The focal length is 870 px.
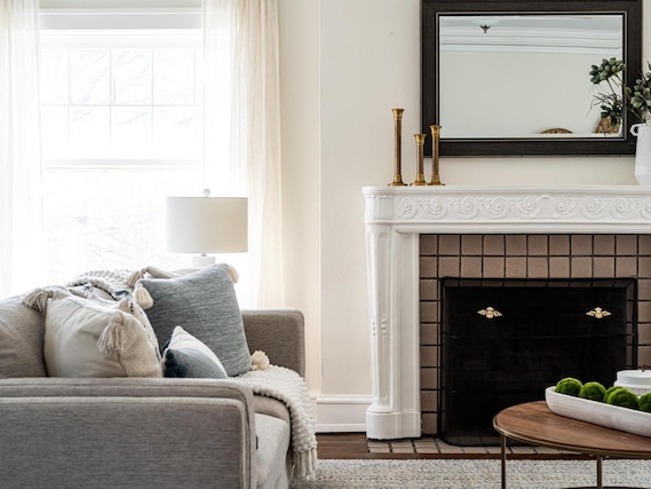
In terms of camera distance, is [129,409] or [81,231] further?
[81,231]

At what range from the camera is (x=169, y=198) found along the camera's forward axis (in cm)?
397

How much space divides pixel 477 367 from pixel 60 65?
2792mm

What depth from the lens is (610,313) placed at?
423 cm

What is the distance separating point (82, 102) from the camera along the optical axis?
4857 millimetres

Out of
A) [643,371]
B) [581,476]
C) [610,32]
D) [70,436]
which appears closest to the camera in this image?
[70,436]

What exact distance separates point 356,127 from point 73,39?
168cm

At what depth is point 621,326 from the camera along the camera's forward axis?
4.23 meters

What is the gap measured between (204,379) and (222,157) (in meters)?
2.59

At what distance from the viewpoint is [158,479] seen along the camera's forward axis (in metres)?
2.10

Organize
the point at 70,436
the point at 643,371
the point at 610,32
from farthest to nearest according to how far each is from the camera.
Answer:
the point at 610,32 > the point at 643,371 > the point at 70,436

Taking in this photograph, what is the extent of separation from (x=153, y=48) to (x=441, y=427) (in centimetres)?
256

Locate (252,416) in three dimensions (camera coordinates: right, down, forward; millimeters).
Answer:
(-179, 421, 2139)

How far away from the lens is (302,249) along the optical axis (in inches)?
183

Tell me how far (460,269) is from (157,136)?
184 cm

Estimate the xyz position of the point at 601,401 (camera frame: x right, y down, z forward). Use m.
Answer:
(0.86, 0.49, 2.71)

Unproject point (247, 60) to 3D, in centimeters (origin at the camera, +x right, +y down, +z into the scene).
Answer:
(-41, -97, 458)

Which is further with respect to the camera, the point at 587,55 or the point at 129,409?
the point at 587,55

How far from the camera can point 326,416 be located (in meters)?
4.46

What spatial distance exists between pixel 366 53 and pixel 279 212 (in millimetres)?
930

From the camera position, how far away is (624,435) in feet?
8.34

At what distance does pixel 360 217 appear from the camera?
4413mm

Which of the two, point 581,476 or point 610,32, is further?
point 610,32
